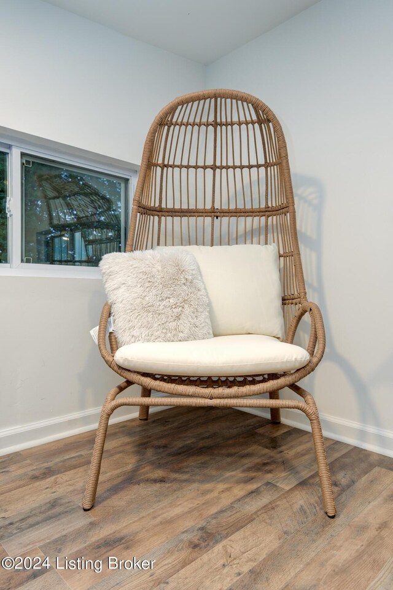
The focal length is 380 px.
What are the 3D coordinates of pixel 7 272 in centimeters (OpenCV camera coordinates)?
(-80, -9, 162)

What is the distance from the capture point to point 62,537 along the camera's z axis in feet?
3.30

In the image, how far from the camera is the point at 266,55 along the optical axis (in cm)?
199

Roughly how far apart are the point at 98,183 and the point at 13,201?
0.45 metres

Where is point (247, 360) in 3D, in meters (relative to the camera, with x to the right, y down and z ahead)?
(0.15, 0.19, 1.12)

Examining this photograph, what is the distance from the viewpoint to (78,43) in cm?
176

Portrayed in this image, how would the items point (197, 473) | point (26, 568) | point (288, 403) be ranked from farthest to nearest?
1. point (197, 473)
2. point (288, 403)
3. point (26, 568)

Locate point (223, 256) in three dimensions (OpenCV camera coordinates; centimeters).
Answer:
(12, -17, 166)

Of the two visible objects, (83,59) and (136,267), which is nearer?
(136,267)

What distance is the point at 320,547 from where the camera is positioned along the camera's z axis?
0.97 meters

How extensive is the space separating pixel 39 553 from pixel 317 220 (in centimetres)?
161

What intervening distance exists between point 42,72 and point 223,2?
90 centimetres

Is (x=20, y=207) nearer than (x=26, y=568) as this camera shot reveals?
No

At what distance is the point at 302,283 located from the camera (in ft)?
5.03

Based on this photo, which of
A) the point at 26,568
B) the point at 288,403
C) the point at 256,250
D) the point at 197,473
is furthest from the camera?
the point at 256,250

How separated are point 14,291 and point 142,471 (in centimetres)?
87

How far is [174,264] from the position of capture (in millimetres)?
1473

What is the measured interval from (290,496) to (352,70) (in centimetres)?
171

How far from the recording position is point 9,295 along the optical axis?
154cm

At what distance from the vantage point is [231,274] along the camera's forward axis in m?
1.62

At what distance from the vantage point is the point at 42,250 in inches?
69.1

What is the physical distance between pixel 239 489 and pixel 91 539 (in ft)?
1.60

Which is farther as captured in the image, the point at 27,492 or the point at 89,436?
the point at 89,436
